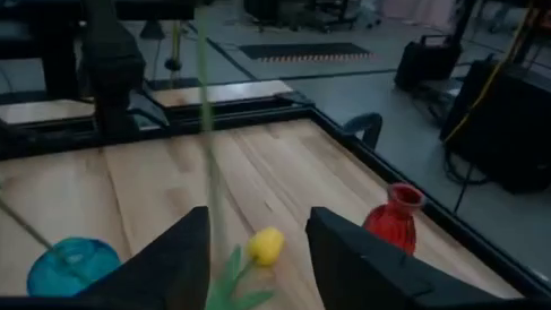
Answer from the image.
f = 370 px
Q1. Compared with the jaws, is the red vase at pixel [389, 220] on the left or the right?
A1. Right.

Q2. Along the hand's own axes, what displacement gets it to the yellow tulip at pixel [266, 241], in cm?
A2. Right 3 cm, down 17 cm, forward 25 cm.

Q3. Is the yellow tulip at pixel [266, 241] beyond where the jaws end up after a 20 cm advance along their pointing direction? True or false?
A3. True.

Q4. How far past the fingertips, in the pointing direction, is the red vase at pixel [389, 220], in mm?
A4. 228 mm.

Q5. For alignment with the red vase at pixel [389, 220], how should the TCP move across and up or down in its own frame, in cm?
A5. Right 15 cm, down 13 cm.

